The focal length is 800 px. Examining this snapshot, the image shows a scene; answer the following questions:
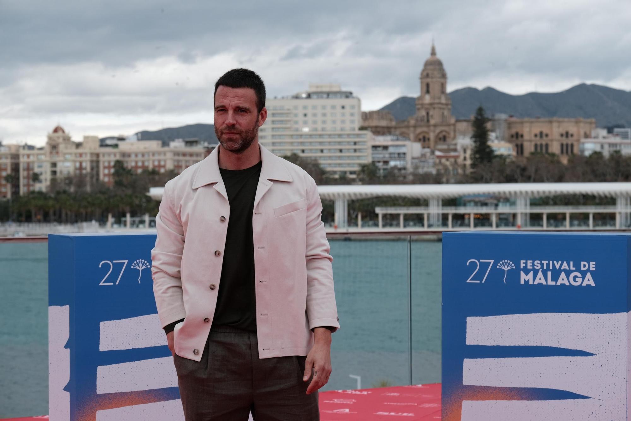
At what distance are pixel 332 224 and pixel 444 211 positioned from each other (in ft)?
24.7

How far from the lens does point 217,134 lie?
1.86 metres

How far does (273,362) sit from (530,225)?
153 ft

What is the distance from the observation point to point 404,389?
3945 millimetres

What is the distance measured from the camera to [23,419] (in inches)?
136

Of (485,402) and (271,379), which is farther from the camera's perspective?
(485,402)

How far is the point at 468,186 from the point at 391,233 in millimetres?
41506

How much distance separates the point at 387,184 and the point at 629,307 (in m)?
60.1

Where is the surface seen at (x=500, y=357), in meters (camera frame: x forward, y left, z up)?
(2.62, -0.61, -0.48)

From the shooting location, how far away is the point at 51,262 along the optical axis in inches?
108

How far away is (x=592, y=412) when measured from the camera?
2479 mm

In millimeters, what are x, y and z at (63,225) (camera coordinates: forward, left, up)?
(58062, 18373, -1080)

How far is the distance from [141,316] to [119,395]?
0.27 meters

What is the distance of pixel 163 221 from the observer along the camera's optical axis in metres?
1.91

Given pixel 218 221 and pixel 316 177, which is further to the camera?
pixel 316 177

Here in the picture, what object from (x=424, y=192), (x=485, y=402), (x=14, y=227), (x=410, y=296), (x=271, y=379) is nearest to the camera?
(x=271, y=379)

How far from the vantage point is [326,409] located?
3545mm

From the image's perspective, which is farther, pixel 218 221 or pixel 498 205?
pixel 498 205

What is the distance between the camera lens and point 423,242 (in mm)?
5305

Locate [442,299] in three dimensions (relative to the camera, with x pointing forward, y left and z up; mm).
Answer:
(2619, -416, -292)

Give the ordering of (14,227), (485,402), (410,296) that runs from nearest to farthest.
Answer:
1. (485,402)
2. (410,296)
3. (14,227)

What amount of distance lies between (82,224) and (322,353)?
59.0 m

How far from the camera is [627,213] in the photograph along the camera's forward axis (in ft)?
142
